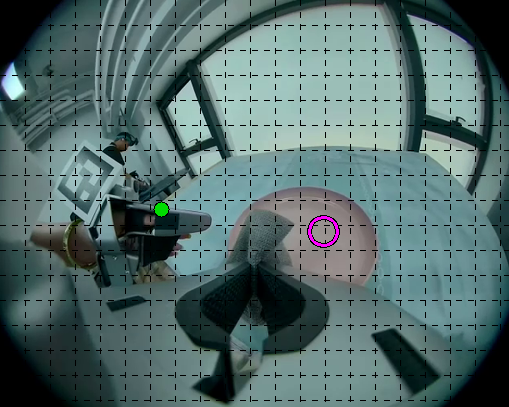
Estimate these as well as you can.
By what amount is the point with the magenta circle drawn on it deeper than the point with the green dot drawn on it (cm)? 8.2
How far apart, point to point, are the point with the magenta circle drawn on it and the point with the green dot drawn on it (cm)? 25.8
